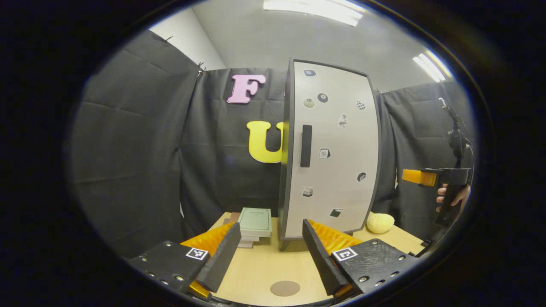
Q1. I want to know how far point [215, 62] is from the camera.
A1. 63.8 inches

Q2. Which is closer: point [372, 162], point [228, 204]?
A2. Point [372, 162]

Q3. Guess how far point [311, 102] is from the lens.
A3. 16.9 inches

Q4. What's the depth to point [388, 147]?
A4. 36.9 inches

